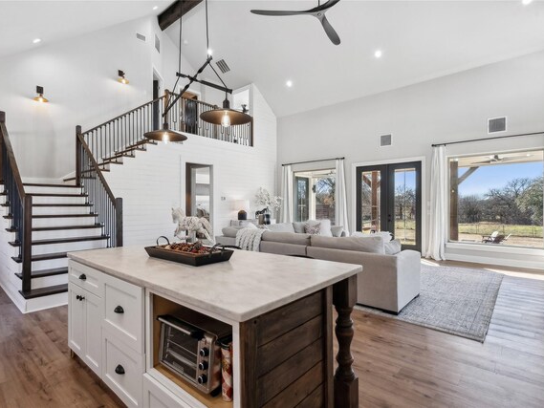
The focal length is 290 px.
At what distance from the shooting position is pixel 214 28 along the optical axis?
7.59 metres

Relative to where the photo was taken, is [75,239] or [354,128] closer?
[75,239]

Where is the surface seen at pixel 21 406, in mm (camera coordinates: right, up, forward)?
(-1589, -1290, 1914)

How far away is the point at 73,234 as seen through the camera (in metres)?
4.74

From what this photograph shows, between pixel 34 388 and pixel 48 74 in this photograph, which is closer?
pixel 34 388

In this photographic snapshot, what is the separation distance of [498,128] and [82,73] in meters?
8.98

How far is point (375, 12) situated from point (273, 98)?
3.99 m

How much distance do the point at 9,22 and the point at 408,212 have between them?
8.11m

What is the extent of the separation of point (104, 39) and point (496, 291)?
9307mm

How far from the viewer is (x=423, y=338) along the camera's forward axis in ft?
8.85

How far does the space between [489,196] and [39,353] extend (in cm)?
756

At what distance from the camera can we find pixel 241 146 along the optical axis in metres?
8.54

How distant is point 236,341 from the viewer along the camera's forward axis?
1.06 m

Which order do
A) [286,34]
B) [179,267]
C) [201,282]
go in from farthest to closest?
[286,34] → [179,267] → [201,282]

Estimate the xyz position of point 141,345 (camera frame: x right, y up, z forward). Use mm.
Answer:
(-668, -730, 1530)

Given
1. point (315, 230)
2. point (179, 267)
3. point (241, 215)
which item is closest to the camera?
point (179, 267)

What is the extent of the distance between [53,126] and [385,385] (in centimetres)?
765

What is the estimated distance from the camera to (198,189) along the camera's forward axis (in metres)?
8.22

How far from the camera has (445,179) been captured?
246 inches

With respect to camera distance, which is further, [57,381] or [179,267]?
[57,381]

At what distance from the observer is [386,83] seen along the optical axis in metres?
6.94

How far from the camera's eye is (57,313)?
349 centimetres

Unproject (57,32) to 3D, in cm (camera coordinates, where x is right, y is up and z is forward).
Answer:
(-416, 333, 584)
